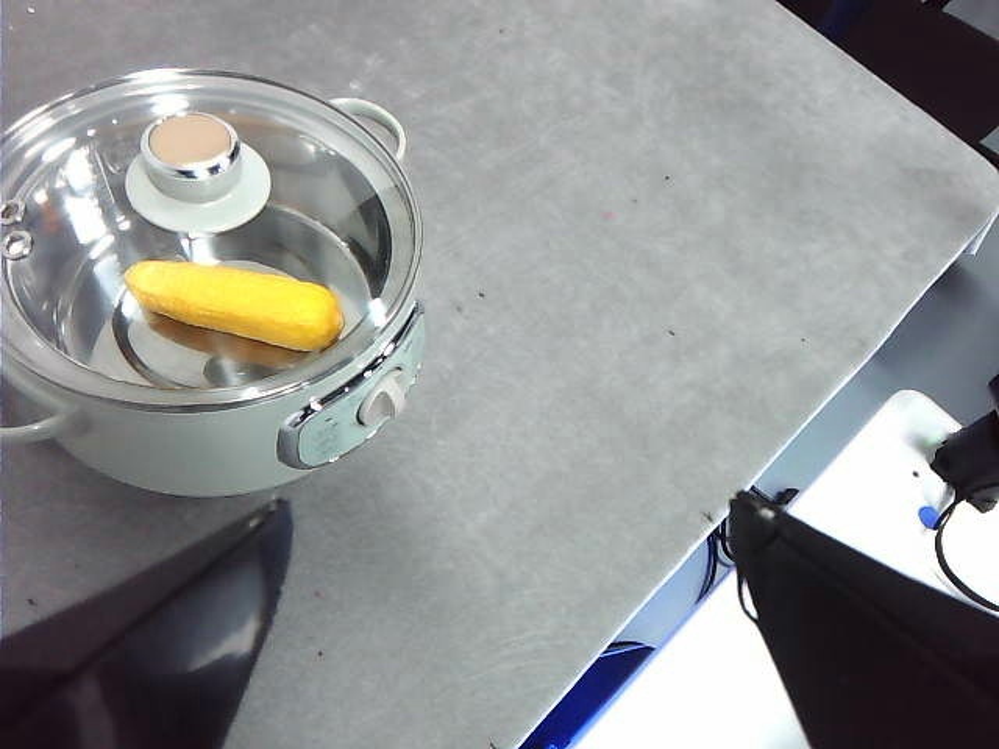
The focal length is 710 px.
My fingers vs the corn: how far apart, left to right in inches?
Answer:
Left by 6 inches
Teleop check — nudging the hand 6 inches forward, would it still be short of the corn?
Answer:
Yep
